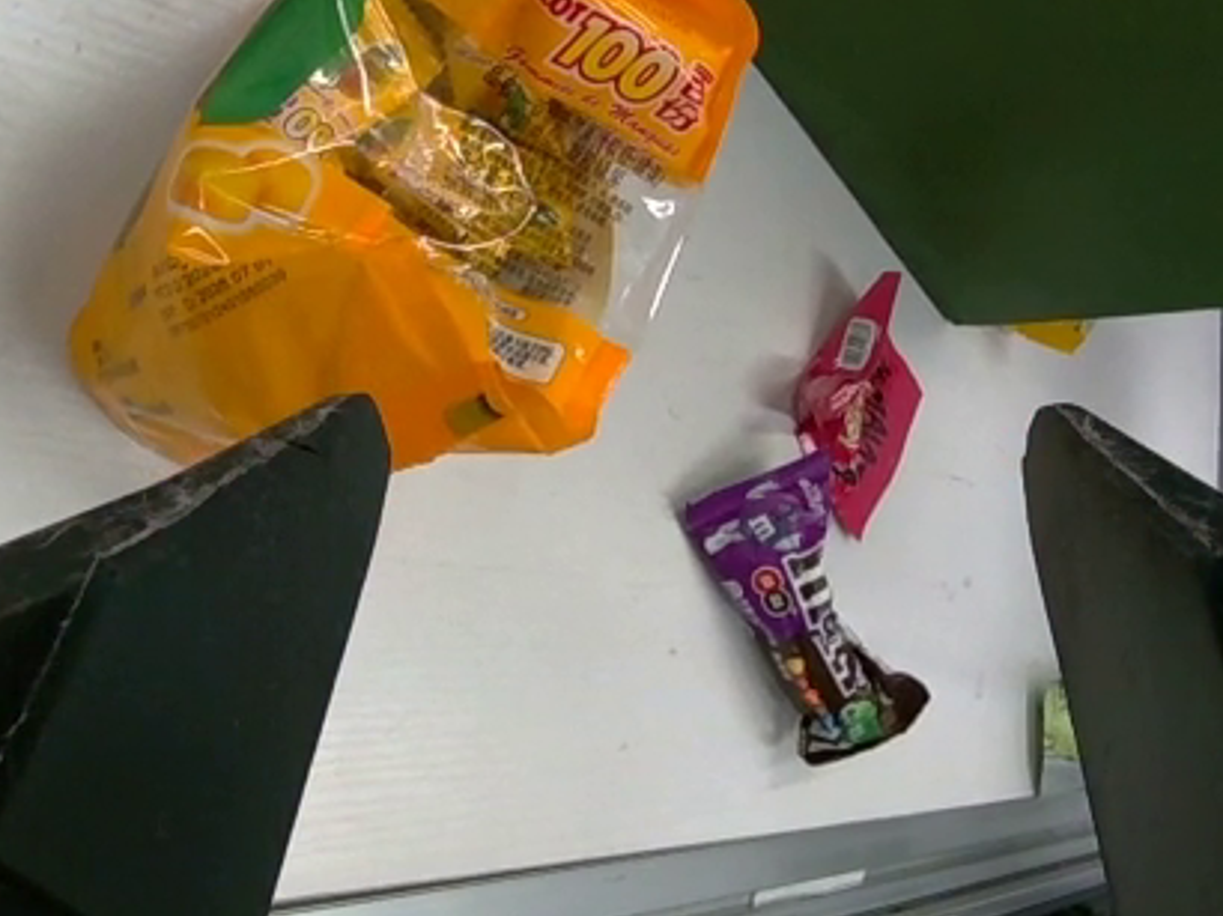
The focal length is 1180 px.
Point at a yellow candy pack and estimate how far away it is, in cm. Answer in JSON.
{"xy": [422, 195], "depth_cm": 27.5}
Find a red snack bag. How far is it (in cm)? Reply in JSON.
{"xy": [860, 395], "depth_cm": 51.3}
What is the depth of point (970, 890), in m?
0.570
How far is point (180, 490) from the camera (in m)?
0.108
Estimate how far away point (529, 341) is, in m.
0.279
